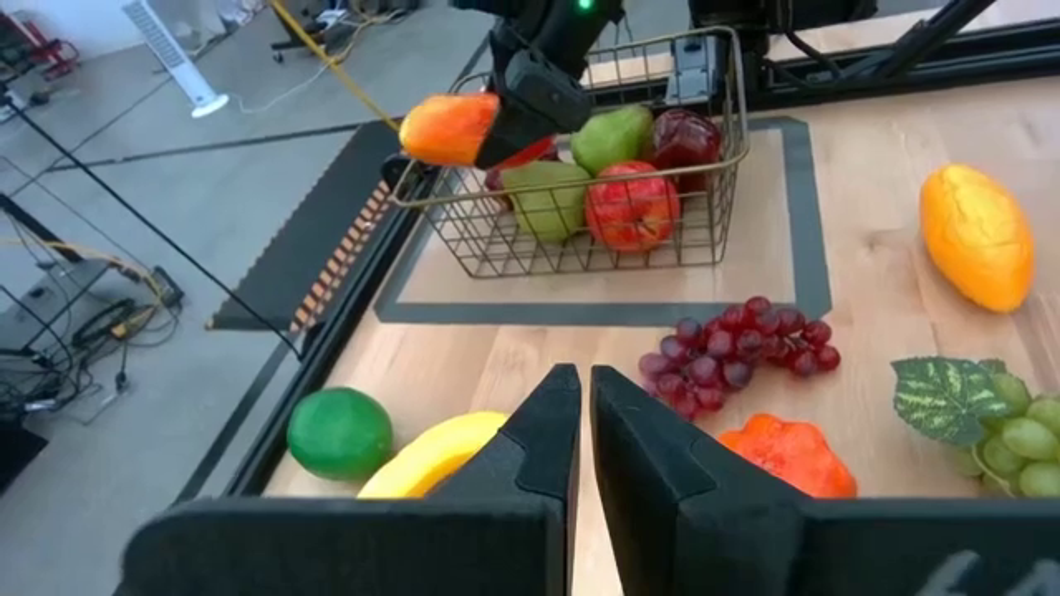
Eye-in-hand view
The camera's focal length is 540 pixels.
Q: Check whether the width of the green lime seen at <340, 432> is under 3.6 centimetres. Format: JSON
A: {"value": false}
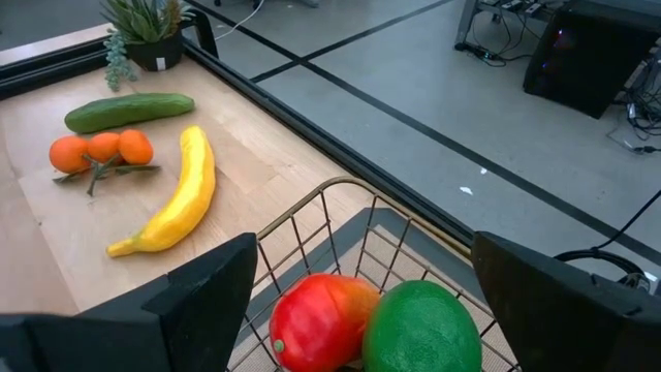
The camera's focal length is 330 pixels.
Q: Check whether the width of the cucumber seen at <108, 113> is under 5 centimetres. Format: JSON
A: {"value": true}
